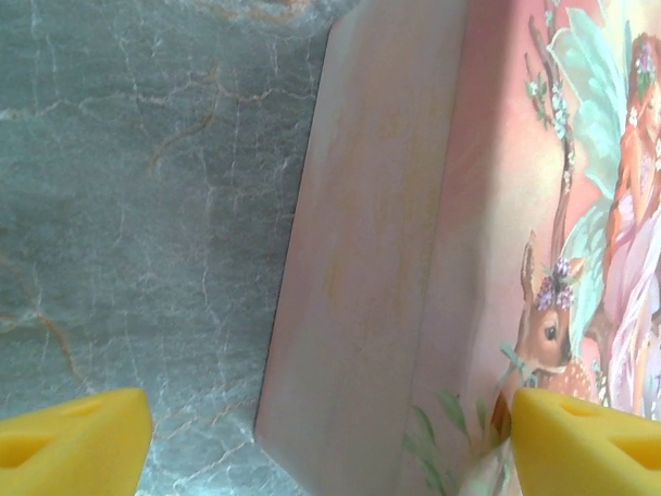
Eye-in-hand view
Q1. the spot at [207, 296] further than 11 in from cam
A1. nope

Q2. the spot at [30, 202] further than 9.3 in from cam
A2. nope

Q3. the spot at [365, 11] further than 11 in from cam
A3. nope

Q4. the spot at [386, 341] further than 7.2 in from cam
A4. nope

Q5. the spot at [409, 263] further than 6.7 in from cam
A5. nope

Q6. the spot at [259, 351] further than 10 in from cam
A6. nope

